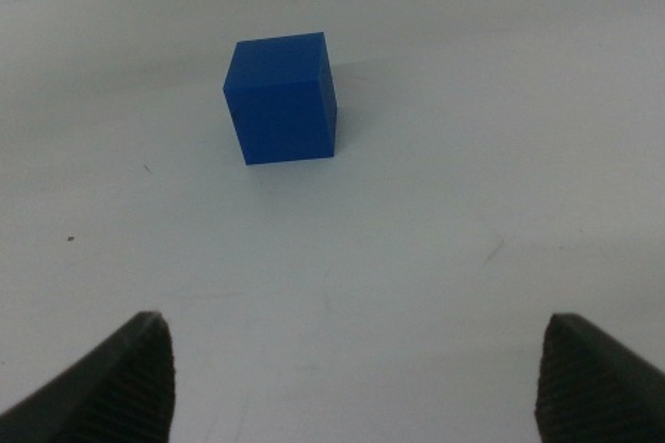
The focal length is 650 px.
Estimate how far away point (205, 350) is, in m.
0.271
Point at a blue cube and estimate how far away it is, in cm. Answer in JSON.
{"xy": [280, 99], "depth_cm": 33.7}
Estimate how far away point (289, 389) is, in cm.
25.0
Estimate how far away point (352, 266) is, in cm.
29.4
